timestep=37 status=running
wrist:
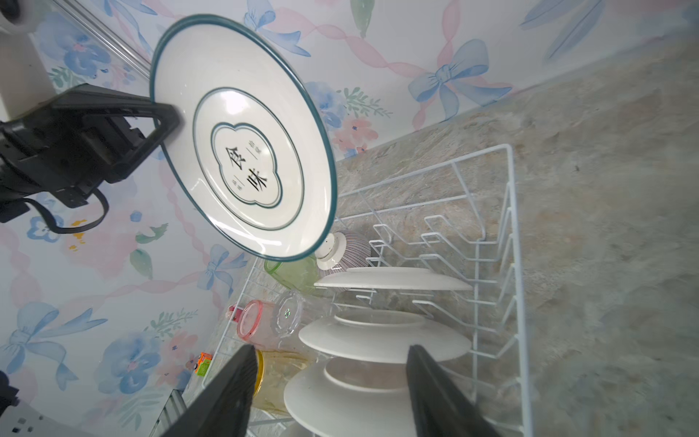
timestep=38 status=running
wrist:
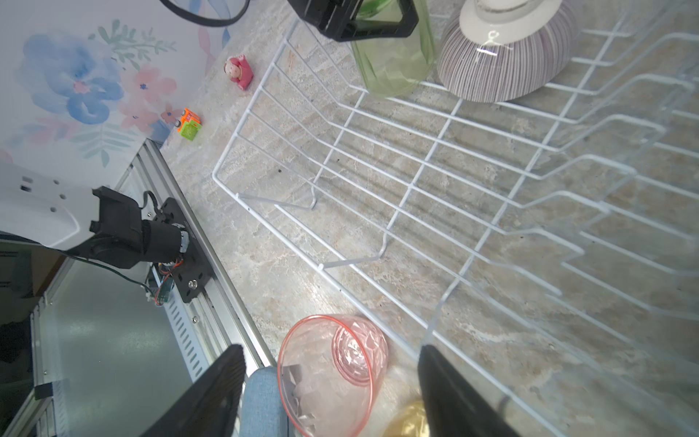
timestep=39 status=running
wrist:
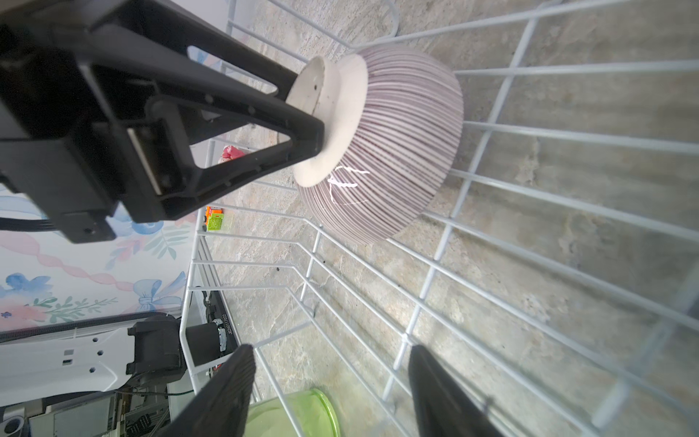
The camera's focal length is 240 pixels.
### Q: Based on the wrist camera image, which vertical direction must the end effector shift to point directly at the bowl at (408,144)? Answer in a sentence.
Shift up.

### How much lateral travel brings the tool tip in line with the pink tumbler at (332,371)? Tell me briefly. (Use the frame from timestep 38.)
Should be 0.4 centimeters right.

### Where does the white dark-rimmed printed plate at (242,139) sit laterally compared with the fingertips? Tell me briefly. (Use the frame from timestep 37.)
Should be 6.5 centimeters left.

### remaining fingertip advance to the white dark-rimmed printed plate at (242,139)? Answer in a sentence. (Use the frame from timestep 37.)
The white dark-rimmed printed plate at (242,139) is 13.2 centimeters ahead.

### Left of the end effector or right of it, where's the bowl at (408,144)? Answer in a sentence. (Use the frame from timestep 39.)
That's right.

